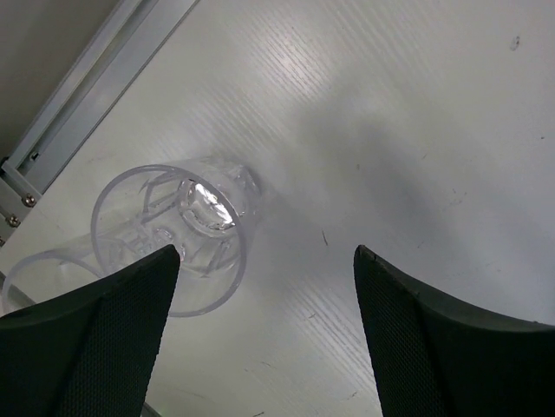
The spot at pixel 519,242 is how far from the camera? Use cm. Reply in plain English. Looking through the camera, the spot at pixel 519,242 is about 23.2 centimetres away.
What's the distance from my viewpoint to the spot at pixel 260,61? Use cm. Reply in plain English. The distance between the lens and the spot at pixel 260,61 is 22.2 centimetres.
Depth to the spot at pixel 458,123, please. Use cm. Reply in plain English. From the lens, the spot at pixel 458,123 is about 21.6 centimetres away.
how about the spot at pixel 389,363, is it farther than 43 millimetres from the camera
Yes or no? Yes.
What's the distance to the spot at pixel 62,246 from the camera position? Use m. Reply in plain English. The camera is separated from the spot at pixel 62,246 by 0.286 metres.
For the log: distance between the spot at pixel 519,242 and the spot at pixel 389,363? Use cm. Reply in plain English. The direct distance between the spot at pixel 519,242 and the spot at pixel 389,363 works out to 19.0 centimetres.
